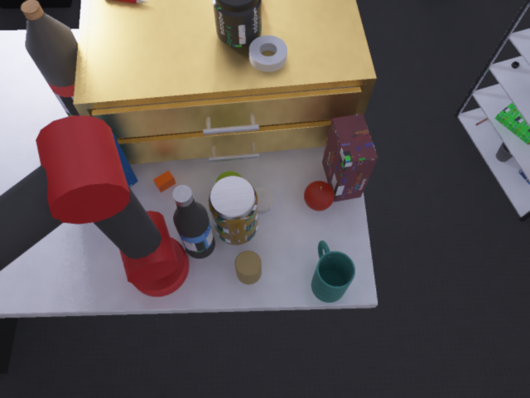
Estimate, in the real 3D scene, the distance from the jar at (233, 210) to the spot at (246, 92). Reply in plain English.
Answer: The jar at (233, 210) and the spot at (246, 92) sit about 8.3 in from each other.
Estimate, in the real 3D scene, the distance from the mug at (332, 274) to the spot at (298, 21). Reply in plain English.
Answer: The mug at (332, 274) and the spot at (298, 21) sit about 19.2 in from each other.
Estimate, in the real 3D scene, the distance from the block at (164, 181) to the spot at (484, 186). Reply in plain English.
Answer: The block at (164, 181) and the spot at (484, 186) sit about 62.2 in from each other.
Estimate, in the real 3D scene, the distance from the spot at (38, 218) to the spot at (326, 277). Reply in plain English.
Answer: The spot at (38, 218) and the spot at (326, 277) sit about 21.6 in from each other.
Estimate, in the real 3D scene, the distance from the spot at (452, 60) to the spot at (372, 191). Reply in plain English.
Answer: The spot at (452, 60) and the spot at (372, 191) sit about 34.2 in from each other.
Estimate the camera's range to the block at (164, 181). Reply in plain English.
Answer: The block at (164, 181) sits 38.0 in from the camera.
Out of the mug at (332, 274) and the spot at (372, 191), which one is the farther away? Reply in plain English.
Answer: When the mug at (332, 274) and the spot at (372, 191) are compared by camera distance, the farther is the spot at (372, 191).
Is the jar at (233, 210) farther from the camera than the spot at (484, 186), or is it the other way around? Reply in plain English.
Answer: From the camera's viewpoint, the farther of the jar at (233, 210) and the spot at (484, 186) is the spot at (484, 186).
